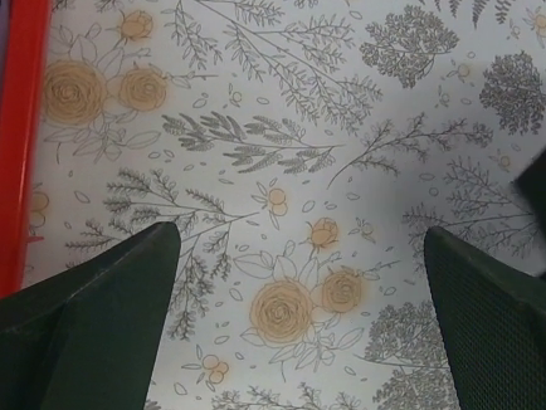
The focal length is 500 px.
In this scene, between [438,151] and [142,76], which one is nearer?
[142,76]

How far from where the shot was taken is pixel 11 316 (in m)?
0.08

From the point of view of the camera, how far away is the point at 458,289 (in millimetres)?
115

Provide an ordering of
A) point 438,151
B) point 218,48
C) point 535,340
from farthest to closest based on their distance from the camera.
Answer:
1. point 438,151
2. point 218,48
3. point 535,340

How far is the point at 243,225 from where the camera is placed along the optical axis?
1.011 feet

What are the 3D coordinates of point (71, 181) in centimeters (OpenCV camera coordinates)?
(-11.6, -1.4, 29.0)

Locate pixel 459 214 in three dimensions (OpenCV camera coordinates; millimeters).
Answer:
(130, 6, 337)

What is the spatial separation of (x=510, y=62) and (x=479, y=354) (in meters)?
0.31

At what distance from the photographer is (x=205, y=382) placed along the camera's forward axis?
0.991 ft

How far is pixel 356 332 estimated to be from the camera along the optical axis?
321 millimetres

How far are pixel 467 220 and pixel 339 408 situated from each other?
0.497 feet

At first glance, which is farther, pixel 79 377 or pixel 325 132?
pixel 325 132

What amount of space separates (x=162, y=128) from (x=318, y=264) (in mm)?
128

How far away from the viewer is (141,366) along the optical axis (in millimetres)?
124

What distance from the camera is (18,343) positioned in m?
0.07

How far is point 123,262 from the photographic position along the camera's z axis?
11.2 centimetres

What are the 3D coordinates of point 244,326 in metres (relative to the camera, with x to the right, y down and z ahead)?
(-0.017, 0.074, 0.307)

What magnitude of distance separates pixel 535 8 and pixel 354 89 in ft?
0.54

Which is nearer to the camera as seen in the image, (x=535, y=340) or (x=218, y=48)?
(x=535, y=340)

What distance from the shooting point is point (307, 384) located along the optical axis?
1.030 ft

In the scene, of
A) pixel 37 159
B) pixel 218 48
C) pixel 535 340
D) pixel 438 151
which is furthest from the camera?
pixel 438 151

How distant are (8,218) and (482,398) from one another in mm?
192

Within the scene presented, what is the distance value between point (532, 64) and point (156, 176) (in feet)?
0.93
